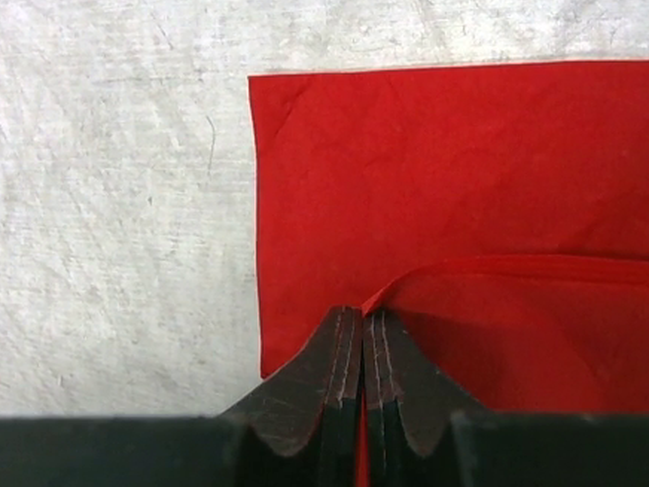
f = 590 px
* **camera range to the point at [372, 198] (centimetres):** 18.1
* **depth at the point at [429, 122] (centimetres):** 16.8
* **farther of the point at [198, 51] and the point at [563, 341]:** point at [198, 51]
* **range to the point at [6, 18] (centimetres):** 25.8
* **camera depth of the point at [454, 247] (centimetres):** 17.0
